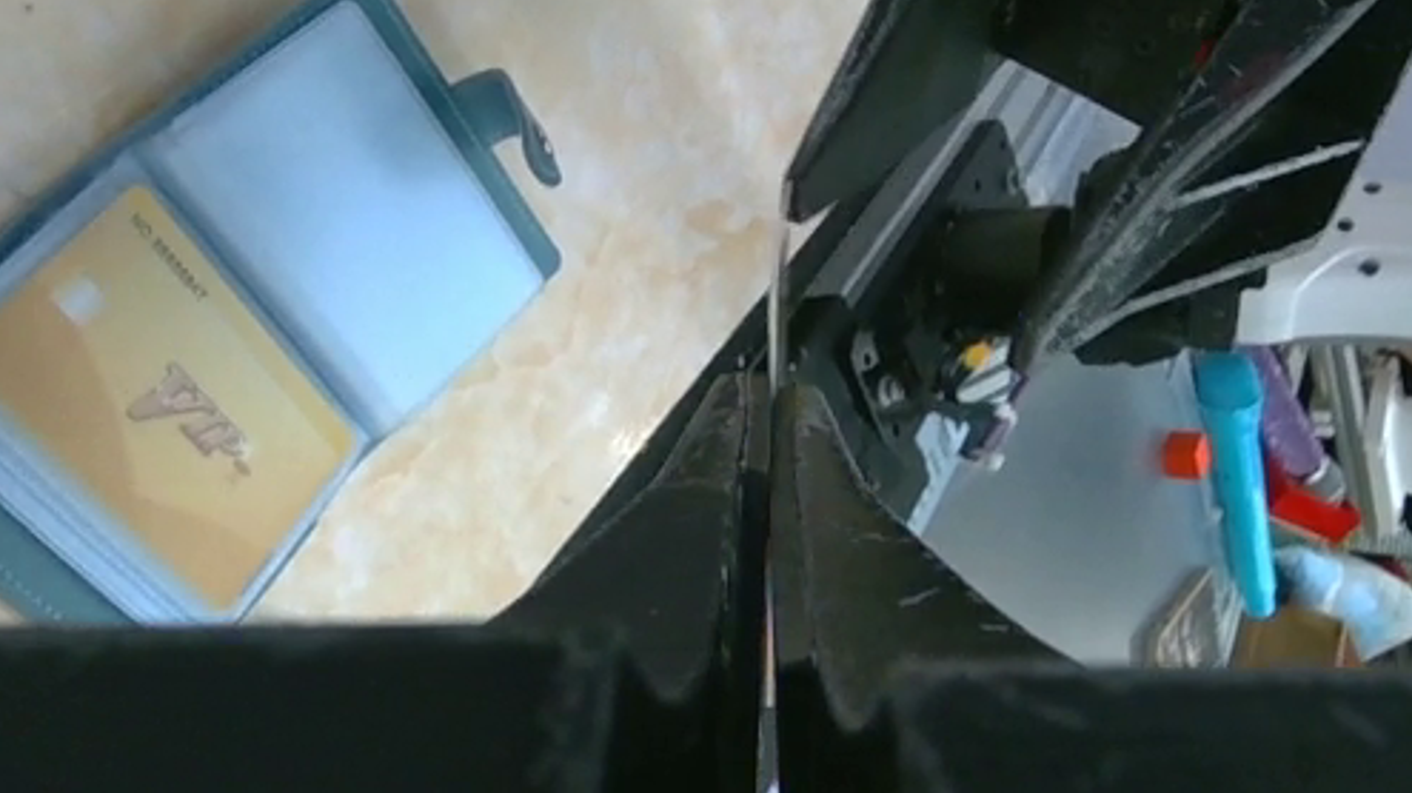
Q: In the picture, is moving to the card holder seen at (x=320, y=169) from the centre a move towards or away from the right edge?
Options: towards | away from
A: away from
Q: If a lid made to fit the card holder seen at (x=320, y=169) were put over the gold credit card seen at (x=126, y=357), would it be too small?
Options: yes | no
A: no
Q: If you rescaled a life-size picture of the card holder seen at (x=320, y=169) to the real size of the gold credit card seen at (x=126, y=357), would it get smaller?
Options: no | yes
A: yes
